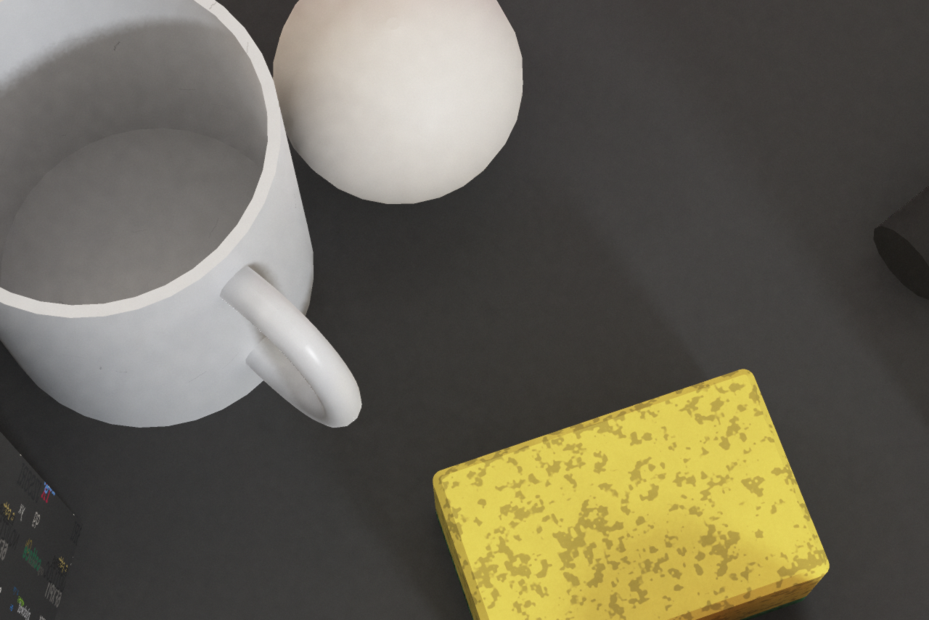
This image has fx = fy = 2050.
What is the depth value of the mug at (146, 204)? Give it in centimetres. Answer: ~56.9 cm.
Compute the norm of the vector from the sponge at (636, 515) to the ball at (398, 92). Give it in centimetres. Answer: ~12.1 cm.
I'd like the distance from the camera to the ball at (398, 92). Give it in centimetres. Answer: ~51.6 cm.
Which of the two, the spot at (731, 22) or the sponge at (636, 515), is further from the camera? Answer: The spot at (731, 22).
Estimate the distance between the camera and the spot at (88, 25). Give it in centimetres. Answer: ~51.2 cm.
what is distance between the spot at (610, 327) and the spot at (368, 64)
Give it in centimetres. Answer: ~10.3 cm.
